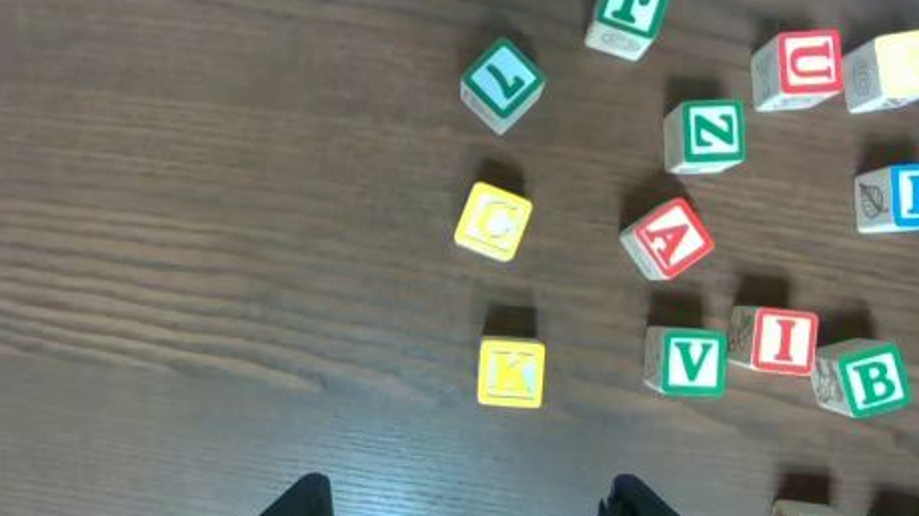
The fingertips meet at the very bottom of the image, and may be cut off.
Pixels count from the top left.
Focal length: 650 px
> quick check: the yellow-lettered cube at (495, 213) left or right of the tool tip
right
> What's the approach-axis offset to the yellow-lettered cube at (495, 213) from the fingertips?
0.221 m
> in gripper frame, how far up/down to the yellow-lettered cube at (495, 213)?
0.033 m down
